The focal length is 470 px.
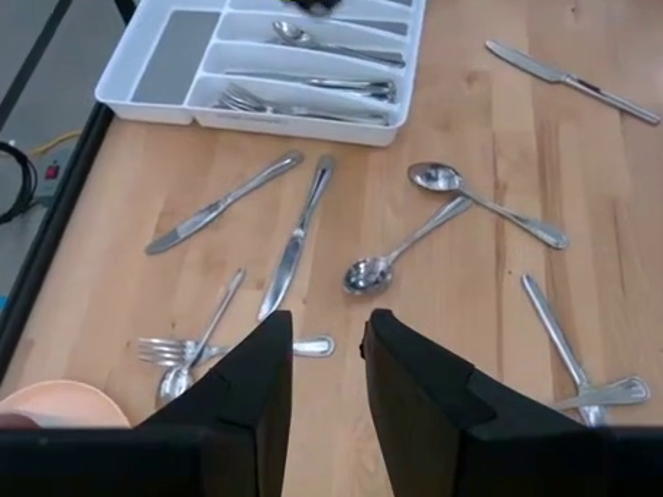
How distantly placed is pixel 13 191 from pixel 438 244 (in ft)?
5.372

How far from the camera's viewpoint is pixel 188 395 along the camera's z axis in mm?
66

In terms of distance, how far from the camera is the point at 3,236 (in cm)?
150.7

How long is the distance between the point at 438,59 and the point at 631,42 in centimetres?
23.7

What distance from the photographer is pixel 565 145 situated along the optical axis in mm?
553

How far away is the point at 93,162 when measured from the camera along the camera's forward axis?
57.2 centimetres

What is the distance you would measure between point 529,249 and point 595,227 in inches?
2.91

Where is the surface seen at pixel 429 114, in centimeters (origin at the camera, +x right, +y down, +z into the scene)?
(11.7, -16.2, 58.1)

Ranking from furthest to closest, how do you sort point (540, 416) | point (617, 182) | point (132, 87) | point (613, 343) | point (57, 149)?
point (57, 149) > point (132, 87) > point (617, 182) > point (613, 343) > point (540, 416)

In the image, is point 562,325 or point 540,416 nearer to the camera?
point 540,416

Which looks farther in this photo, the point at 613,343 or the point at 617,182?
the point at 617,182

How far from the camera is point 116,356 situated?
45.8 centimetres

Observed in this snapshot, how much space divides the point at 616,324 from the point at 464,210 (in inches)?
6.97

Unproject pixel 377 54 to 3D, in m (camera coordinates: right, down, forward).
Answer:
(0.058, -0.253, 0.619)

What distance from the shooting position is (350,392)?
1.435 feet

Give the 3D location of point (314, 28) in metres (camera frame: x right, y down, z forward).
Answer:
(-0.024, -0.288, 0.615)

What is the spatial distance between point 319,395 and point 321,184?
0.234 meters

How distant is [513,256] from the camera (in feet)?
1.621

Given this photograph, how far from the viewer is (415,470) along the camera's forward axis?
78mm

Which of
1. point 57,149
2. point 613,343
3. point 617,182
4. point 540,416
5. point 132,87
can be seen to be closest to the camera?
point 540,416

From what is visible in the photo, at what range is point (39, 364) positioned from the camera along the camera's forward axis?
0.456 m

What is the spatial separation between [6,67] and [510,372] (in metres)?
2.354
